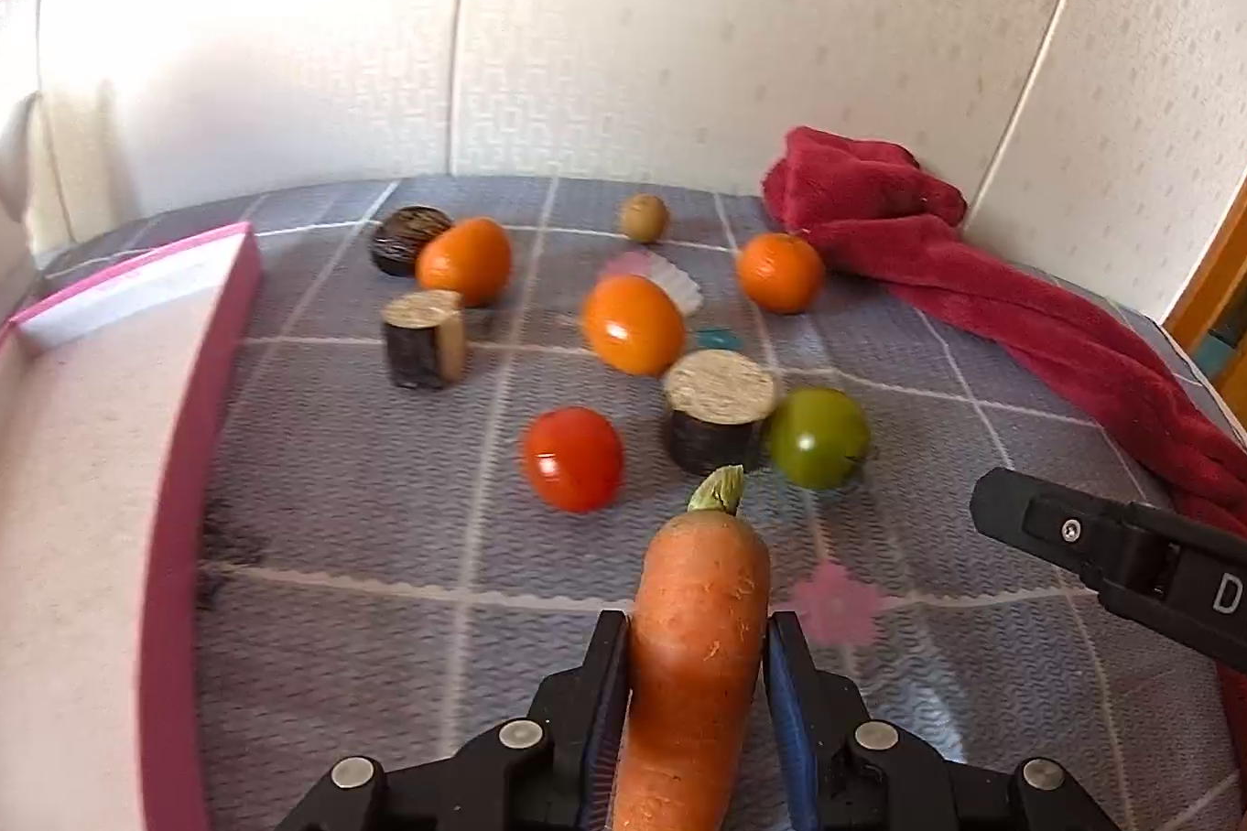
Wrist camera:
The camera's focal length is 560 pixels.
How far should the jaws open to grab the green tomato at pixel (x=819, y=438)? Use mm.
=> 31 mm
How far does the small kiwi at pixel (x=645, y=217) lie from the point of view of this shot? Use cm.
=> 25.9 cm
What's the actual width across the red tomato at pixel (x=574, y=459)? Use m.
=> 0.029 m
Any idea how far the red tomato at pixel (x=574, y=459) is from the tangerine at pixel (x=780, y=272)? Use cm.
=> 13.8 cm
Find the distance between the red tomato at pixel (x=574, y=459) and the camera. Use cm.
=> 14.7 cm
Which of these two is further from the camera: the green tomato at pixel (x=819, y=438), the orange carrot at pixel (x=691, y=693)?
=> The green tomato
